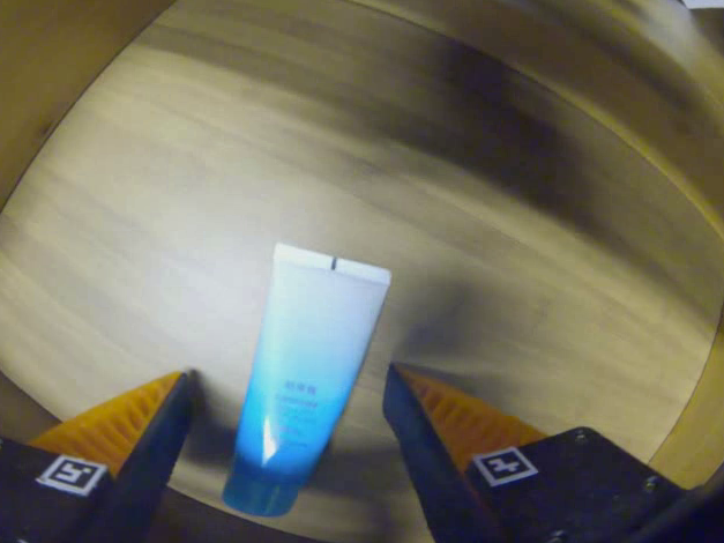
<question>what depth is the point at <253, 408> at
Give it in centimetres. Number only.</question>
<answer>13.4</answer>
<question>what depth is the blue tube at <303, 361> at
Give it in centimetres. Number only.</question>
<answer>13.6</answer>
<question>what depth is the opened drawer at <187, 153> at
Give it in centimetres. Number only.</question>
<answer>14.5</answer>
<question>what depth is the point at <169, 238> at
Give it in centimetres. Number only.</question>
<answer>14.3</answer>
<question>what depth is the point at <271, 347> at
Give it in centimetres. Number only.</question>
<answer>13.5</answer>
